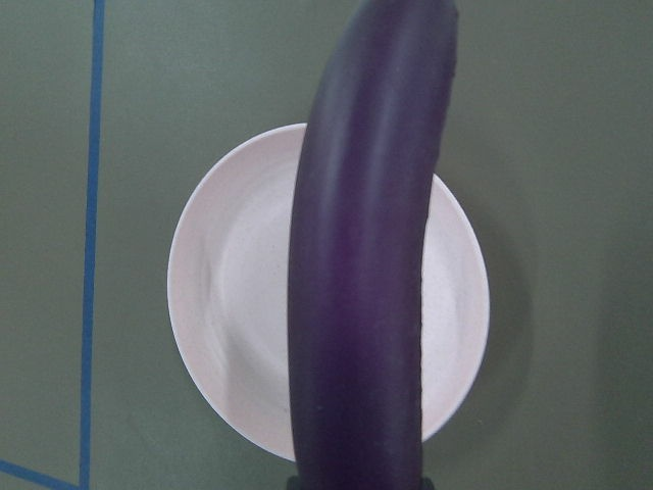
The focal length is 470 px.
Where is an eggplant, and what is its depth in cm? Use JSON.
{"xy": [370, 148], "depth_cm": 11.6}
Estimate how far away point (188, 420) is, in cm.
34.8
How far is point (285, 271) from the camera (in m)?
0.312
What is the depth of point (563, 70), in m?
0.258
